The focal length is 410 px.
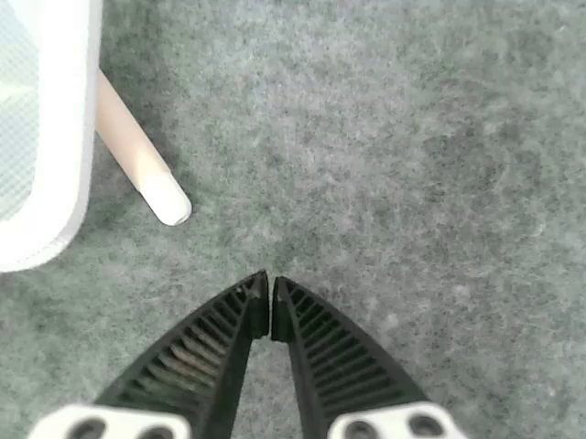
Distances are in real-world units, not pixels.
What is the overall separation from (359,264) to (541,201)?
68mm

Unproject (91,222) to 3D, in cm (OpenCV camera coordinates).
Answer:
(-7.3, 0.1, 14.5)

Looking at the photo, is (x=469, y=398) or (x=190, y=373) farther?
(x=469, y=398)

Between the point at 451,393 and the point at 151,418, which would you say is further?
the point at 451,393

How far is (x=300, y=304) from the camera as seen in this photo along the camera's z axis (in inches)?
4.53

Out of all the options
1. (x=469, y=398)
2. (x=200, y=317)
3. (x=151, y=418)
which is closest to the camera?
(x=151, y=418)

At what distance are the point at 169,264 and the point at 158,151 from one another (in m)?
0.040

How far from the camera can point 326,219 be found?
0.478 feet

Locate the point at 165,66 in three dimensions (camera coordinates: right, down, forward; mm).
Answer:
(-49, -55, 148)

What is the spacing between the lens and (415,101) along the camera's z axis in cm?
14.8

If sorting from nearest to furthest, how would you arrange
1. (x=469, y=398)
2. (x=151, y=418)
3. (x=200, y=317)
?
(x=151, y=418) → (x=200, y=317) → (x=469, y=398)

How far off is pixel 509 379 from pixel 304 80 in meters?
0.126

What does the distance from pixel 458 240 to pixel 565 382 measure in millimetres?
61

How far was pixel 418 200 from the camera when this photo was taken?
0.479 feet

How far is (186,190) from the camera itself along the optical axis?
14.6cm

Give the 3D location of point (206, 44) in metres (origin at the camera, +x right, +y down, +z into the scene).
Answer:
(-0.034, -0.063, 0.149)

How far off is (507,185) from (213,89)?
0.110m

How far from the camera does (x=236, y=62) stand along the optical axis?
14.9 centimetres

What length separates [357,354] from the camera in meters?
0.097

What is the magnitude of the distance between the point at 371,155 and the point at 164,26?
0.285 ft

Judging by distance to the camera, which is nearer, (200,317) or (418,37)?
(200,317)

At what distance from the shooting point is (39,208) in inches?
4.44

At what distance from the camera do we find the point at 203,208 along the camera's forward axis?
146mm
